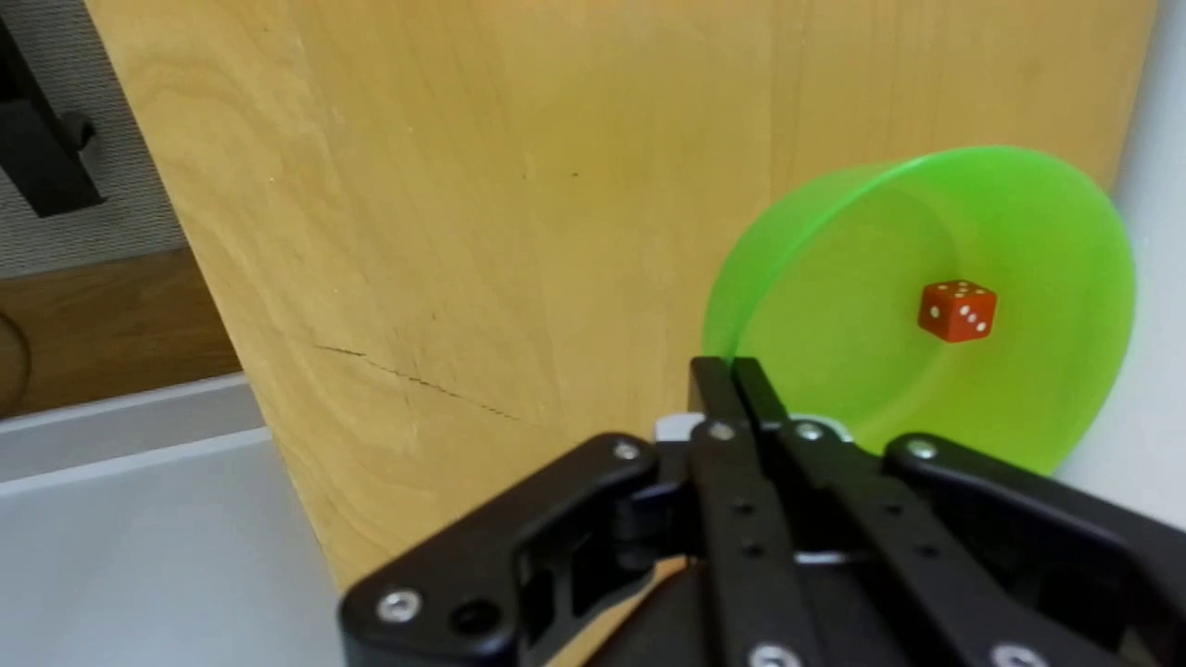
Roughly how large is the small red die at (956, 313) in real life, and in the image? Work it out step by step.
Actual size ≈ 2.0 cm
Endpoints: (952, 341), (961, 281)
Size in pixels = √((961 − 952)² + (341 − 281)²) = 61 px
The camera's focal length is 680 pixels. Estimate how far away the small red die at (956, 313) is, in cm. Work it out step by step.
Distance = focal length × actual size ÷ size in pixels = 680 × 2.0 ÷ 61 = 22.3 cm
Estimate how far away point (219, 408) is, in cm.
107.8
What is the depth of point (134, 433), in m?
1.035
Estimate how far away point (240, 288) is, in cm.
30.1
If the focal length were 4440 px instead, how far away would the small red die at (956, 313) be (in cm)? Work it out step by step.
Distance = focal length × actual size ÷ size in pixels = 4440 × 2.0 ÷ 61 = 145.6 cm
